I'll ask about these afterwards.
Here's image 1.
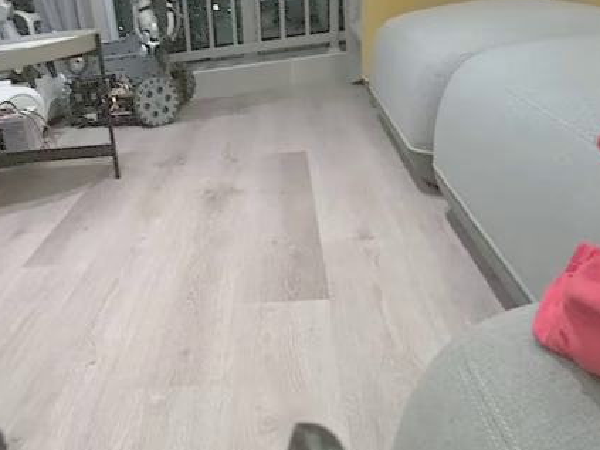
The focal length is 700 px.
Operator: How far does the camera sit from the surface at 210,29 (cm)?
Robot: ~412 cm
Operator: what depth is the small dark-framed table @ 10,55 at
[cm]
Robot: ~223 cm
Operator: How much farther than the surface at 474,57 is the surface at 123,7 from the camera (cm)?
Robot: ~211 cm
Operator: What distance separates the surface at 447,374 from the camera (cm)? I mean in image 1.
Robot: ~52 cm
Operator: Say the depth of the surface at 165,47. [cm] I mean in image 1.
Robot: ~350 cm
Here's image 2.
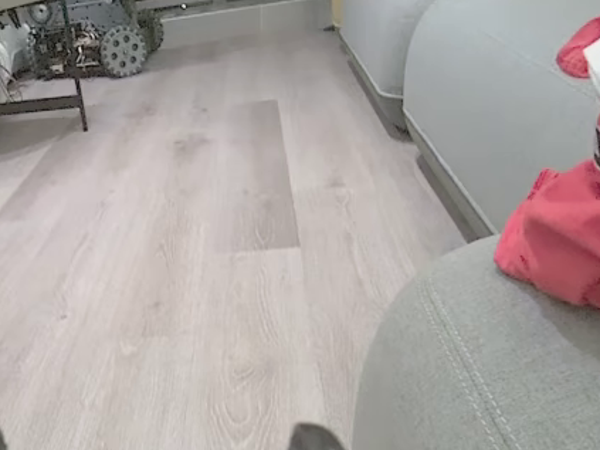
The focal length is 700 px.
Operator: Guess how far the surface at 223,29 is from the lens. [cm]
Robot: ~389 cm
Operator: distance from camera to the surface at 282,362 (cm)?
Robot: ~105 cm
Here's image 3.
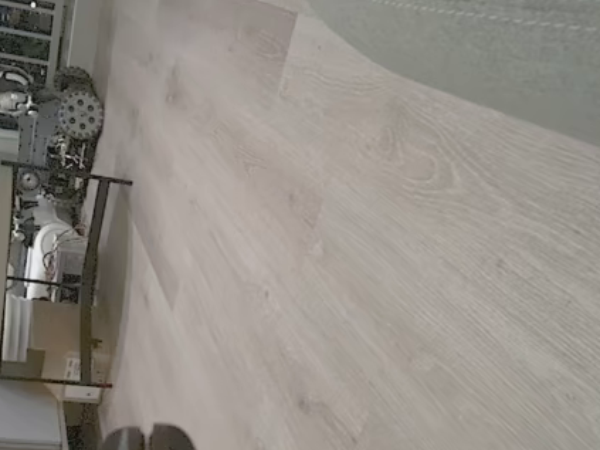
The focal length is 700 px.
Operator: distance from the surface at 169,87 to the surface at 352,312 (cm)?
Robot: ~134 cm
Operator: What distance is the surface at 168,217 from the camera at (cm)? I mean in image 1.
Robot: ~200 cm
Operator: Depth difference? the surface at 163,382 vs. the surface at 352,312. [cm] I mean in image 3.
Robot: ~84 cm
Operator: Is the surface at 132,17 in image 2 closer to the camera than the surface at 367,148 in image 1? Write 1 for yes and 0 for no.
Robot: 0
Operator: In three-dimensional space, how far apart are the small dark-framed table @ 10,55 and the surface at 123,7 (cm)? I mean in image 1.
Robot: ~173 cm
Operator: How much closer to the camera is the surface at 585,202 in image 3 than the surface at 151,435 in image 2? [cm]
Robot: 21 cm
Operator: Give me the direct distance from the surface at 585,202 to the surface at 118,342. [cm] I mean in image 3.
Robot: ~201 cm
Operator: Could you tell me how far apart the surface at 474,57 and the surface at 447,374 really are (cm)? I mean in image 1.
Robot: ~133 cm
